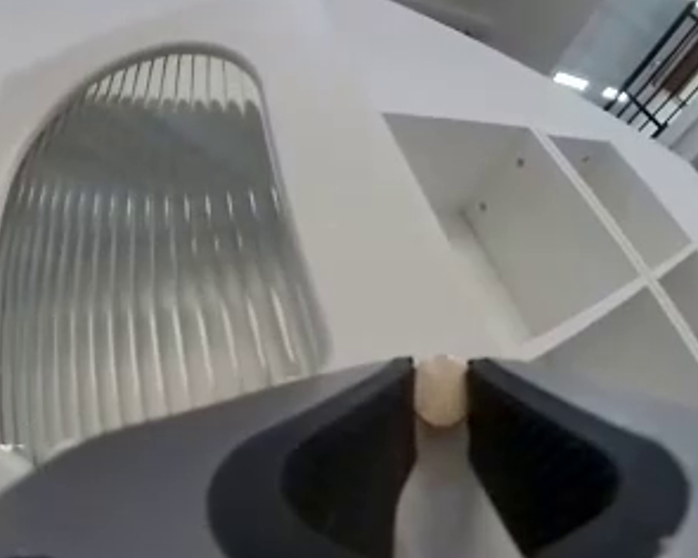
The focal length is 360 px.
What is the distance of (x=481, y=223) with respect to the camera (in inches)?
26.43

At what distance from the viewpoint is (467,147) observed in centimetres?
50.8

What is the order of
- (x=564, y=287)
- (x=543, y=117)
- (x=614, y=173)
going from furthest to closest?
(x=543, y=117) > (x=614, y=173) > (x=564, y=287)

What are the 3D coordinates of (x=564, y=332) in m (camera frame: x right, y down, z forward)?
(0.203, 0.061, 0.312)

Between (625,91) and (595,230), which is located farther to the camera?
(625,91)

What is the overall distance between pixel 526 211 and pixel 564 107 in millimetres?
1203

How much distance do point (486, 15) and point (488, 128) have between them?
605.3 centimetres

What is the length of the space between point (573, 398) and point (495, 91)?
135.6cm

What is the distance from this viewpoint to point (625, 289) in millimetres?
371

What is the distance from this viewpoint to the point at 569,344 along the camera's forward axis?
1.754 feet

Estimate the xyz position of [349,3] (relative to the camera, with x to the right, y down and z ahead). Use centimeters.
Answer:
(-5.7, -105.1, 113.7)

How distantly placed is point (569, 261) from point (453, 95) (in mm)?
725

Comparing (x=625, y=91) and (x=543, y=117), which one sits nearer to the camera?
(x=543, y=117)

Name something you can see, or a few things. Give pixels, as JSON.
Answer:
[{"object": "small cream knob", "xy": [441, 391]}]

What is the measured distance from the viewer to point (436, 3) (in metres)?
4.17

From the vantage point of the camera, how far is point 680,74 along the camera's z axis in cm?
269.0

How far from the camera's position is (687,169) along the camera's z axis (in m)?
1.62

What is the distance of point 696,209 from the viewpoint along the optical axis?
1246 millimetres
